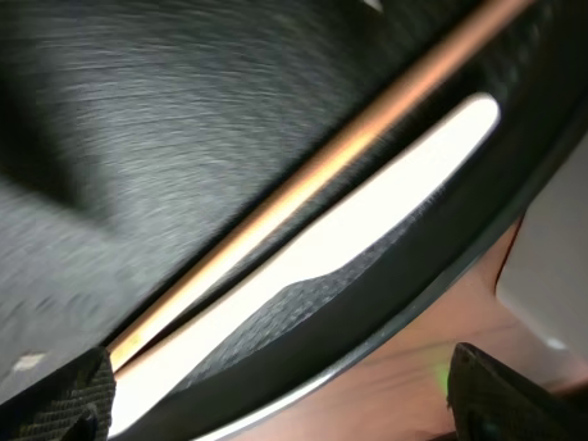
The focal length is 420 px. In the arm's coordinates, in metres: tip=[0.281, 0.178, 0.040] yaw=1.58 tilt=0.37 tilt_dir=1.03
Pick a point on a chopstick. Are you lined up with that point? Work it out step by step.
Chopstick: at (411, 89)
Going straight down, the gripper lands at: (233, 261)
Error right in the image ~ 0.051 m
Error up in the image ~ 0.050 m
Image right, in the arm's axes = (cos(yaw), sin(yaw)) = (cos(1.58), sin(1.58)) = (-0.009, 1.000)
Image up, in the arm's axes = (-sin(yaw), cos(yaw)) = (-1.000, -0.009)
Move = error right * image right + error up * image up = 0.051 * (-0.009, 1.000) + 0.050 * (-1.000, -0.009) = (-0.050, 0.051) m
New position = tip + move = (0.281, 0.178) + (-0.050, 0.051) = (0.231, 0.229) m
Distance to move = sqrt((-0.050)**2 + 0.051**2) = 0.071 m
Lined up (within 0.02 m)? 0.071 >= 0.02, so no
